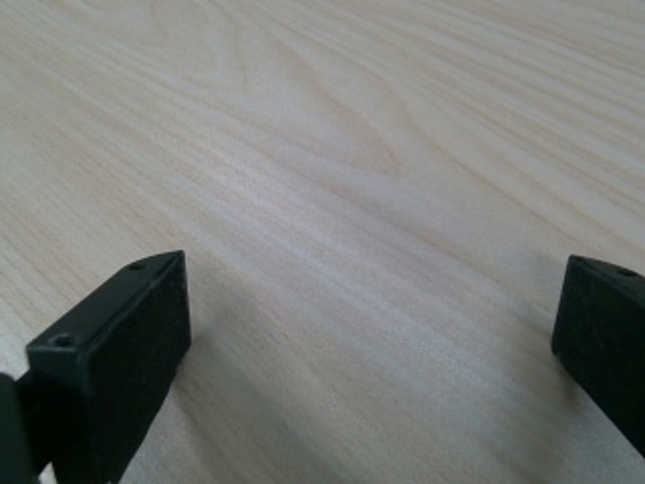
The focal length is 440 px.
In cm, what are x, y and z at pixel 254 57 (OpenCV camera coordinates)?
(-2.3, -6.3, 14.9)

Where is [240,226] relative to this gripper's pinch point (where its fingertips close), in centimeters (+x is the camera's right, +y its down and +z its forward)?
(-3.2, -1.3, 0.6)

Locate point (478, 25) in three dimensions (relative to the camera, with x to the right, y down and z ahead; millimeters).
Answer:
(56, -77, 155)

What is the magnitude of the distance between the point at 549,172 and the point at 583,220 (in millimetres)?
17

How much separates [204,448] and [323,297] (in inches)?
1.67

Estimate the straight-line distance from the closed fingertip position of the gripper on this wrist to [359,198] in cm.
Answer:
2.3

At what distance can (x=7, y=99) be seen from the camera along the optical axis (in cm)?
14.2

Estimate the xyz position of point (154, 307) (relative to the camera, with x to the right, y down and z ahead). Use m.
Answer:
(-0.029, 0.011, 0.074)

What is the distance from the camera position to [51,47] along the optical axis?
15.3 centimetres

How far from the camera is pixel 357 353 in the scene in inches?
4.00

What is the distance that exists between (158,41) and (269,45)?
3.9 cm

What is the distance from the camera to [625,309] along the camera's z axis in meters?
0.072

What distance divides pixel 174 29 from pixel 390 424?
147mm

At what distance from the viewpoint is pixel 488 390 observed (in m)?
0.097

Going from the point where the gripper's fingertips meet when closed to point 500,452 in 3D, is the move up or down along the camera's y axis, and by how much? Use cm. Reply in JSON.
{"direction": "down", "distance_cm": 3.6}

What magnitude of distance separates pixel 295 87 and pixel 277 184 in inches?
1.50

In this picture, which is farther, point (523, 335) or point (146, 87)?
point (146, 87)

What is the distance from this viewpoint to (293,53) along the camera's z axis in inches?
5.87

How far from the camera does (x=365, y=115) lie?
13.6 cm

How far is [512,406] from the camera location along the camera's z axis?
0.314ft

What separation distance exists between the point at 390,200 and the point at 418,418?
5.6cm

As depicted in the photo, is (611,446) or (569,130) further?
(569,130)

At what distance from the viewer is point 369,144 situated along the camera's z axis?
131 mm

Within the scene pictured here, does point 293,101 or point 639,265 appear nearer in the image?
point 639,265

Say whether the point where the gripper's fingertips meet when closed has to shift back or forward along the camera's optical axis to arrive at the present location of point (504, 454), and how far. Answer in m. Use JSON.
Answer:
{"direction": "back", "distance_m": 0.021}
